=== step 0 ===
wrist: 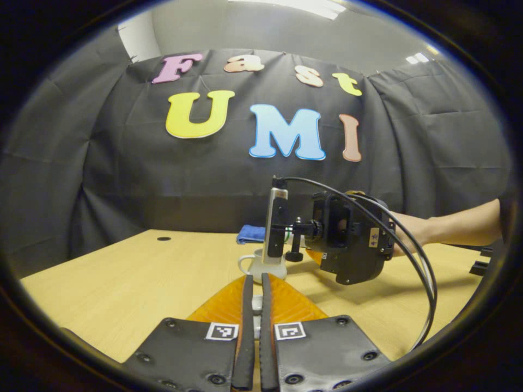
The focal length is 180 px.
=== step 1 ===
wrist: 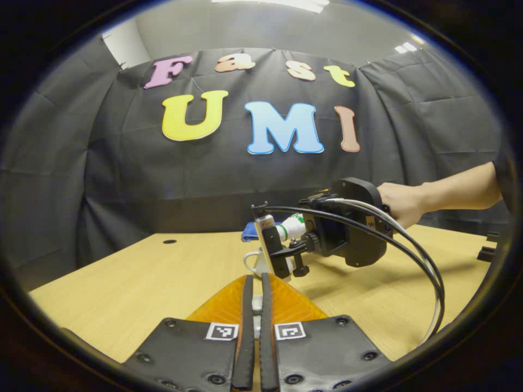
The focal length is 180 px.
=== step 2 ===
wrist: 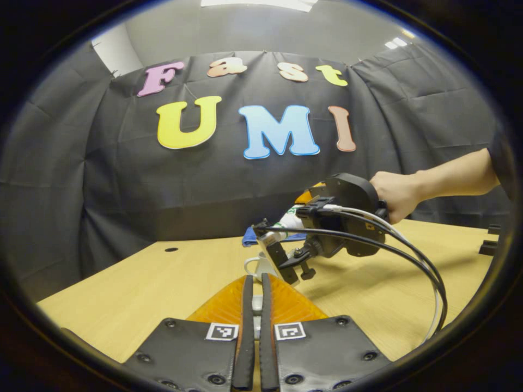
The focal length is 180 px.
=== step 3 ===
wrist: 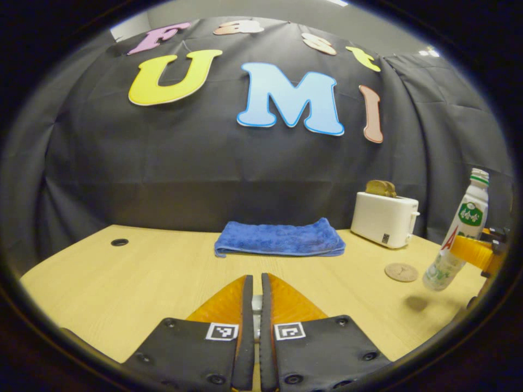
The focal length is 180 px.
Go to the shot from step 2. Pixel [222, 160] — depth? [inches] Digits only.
30
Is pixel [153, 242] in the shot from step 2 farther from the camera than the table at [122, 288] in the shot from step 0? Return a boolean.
True
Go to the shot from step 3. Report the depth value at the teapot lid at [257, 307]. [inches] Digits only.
3
